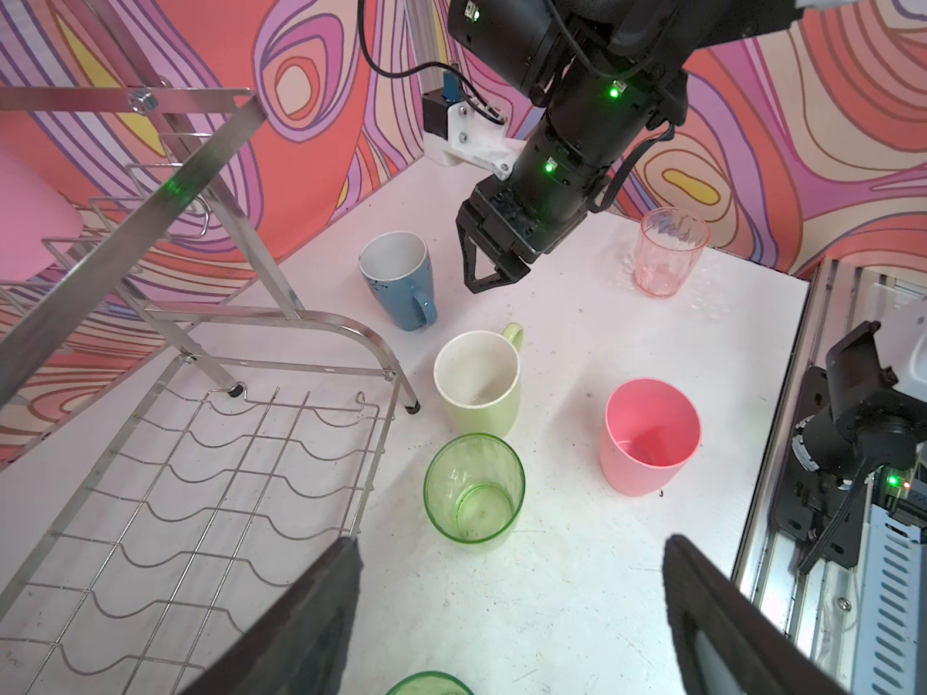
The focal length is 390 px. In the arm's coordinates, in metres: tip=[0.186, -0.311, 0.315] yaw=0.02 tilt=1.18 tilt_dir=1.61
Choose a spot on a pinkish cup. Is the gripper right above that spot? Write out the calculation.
Pinkish cup: at (654, 429)
Spot straight below the gripper: (521, 661)
Offset right in the image ~ 0.138 m
Offset up in the image ~ 0.167 m
Image right, in the arm's axes = (cos(yaw), sin(yaw)) = (cos(0.02), sin(0.02)) = (1.000, 0.020)
Image up, in the arm's axes = (-sin(yaw), cos(yaw)) = (-0.020, 1.000)
Move = offset right * image right + offset up * image up = 0.138 * (1.000, 0.020) + 0.167 * (-0.020, 1.000) = (0.135, 0.170) m
Target = tip + move = (0.186, -0.311) + (0.135, 0.170) = (0.321, -0.141) m
Distance to move = sqrt(0.135**2 + 0.170**2) = 0.217 m
Lined up (within 0.02 m)? 0.217 >= 0.02, so no
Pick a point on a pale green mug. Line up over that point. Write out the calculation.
Pale green mug: at (478, 359)
Spot straight below the gripper: (521, 661)
Offset right in the image ~ -0.037 m
Offset up in the image ~ 0.236 m
Image right, in the arm's axes = (cos(yaw), sin(yaw)) = (cos(0.02), sin(0.02)) = (1.000, 0.020)
Image up, in the arm's axes = (-sin(yaw), cos(yaw)) = (-0.020, 1.000)
Move = offset right * image right + offset up * image up = -0.037 * (1.000, 0.020) + 0.236 * (-0.020, 1.000) = (-0.042, 0.235) m
Target = tip + move = (0.186, -0.311) + (-0.042, 0.235) = (0.144, -0.076) m
Distance to move = sqrt((-0.042)**2 + 0.235**2) = 0.239 m
Lined up before moving (within 0.02 m)? 0.239 >= 0.02, so no
